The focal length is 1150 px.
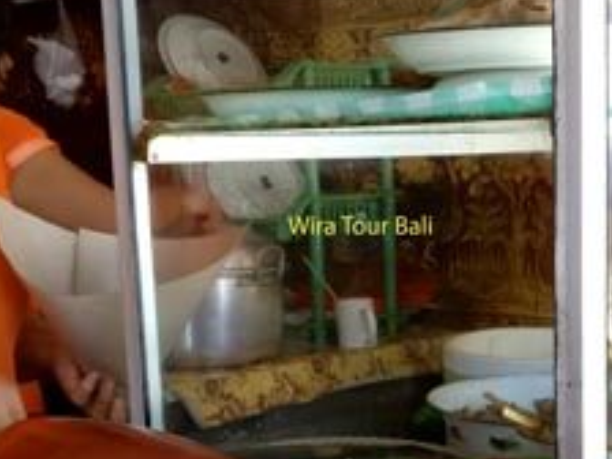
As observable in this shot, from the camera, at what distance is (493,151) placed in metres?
0.85

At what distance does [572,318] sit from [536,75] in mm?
173

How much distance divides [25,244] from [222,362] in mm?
337

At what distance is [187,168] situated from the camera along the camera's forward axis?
3.50ft

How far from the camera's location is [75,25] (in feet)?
9.03

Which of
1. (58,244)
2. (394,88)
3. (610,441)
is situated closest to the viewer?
(610,441)

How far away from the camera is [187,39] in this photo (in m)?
1.09

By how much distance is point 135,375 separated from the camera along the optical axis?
1.08 meters

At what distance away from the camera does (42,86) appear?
2.79 m

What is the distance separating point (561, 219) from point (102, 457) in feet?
1.07

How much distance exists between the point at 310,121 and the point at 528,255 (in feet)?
0.72

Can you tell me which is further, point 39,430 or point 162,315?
point 162,315

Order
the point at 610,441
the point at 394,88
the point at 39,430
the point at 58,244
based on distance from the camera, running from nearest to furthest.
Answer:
the point at 39,430 < the point at 610,441 < the point at 394,88 < the point at 58,244

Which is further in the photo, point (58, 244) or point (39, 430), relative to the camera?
point (58, 244)

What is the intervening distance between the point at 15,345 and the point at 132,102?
0.64 metres

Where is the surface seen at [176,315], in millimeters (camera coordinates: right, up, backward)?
(-122, -82, -1094)

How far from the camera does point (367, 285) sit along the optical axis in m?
1.08

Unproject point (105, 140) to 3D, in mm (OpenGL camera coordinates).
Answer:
(-469, 207, -2724)

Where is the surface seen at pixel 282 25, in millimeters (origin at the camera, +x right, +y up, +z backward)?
(-21, 194, -1100)

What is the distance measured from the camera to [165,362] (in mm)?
1098

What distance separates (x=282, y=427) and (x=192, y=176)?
0.85 ft

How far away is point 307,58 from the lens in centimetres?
106

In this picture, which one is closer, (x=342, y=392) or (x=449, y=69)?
(x=449, y=69)
